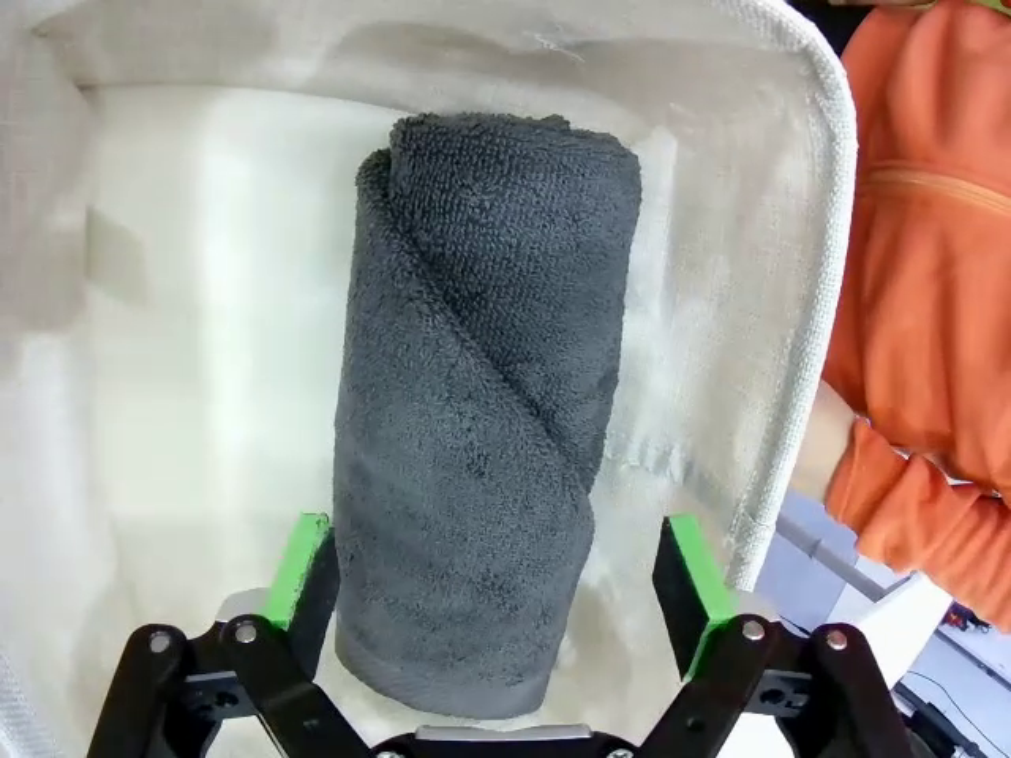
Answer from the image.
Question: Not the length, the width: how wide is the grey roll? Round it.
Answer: 8 cm

